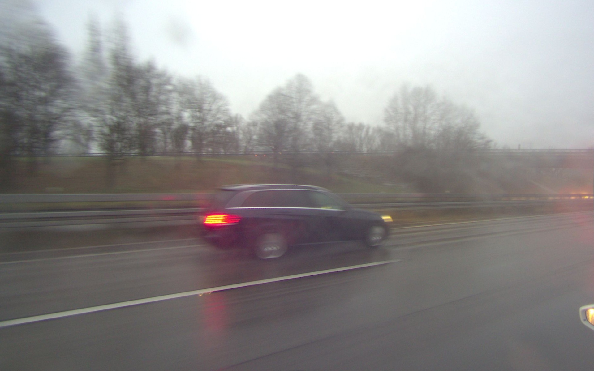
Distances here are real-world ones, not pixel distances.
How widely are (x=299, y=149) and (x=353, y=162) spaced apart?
66.3ft

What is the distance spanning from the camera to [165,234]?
16.4ft

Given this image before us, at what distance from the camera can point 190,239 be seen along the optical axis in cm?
520

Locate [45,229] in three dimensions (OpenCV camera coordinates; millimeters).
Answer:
(-6171, 981, 7398)

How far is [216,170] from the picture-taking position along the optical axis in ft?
131

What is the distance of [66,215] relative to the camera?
7.47 metres

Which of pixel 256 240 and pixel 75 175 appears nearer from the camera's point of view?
pixel 256 240

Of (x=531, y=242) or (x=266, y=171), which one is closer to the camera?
(x=531, y=242)

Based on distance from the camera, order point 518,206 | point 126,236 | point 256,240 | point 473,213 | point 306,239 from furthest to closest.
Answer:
point 518,206, point 473,213, point 306,239, point 256,240, point 126,236

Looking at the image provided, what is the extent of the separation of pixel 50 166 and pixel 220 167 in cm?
2028

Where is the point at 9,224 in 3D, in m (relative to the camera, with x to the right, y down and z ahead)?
(-6.51, 0.79, 6.83)

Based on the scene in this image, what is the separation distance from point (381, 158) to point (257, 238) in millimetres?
53177

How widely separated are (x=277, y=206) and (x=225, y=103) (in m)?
4.83

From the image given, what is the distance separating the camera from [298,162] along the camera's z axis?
1522 inches

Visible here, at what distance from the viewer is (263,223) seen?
5893mm

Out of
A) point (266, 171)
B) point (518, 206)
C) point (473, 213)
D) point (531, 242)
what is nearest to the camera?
point (531, 242)

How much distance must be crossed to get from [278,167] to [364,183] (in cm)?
1408

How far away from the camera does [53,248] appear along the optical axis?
7.06 meters

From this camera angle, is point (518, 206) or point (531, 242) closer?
point (531, 242)

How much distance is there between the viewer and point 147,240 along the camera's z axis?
4.88 metres

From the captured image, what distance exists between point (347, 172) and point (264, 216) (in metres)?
48.8

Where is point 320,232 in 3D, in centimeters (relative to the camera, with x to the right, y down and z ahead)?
(47, 94, 665)

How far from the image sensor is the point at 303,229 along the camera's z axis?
6326mm
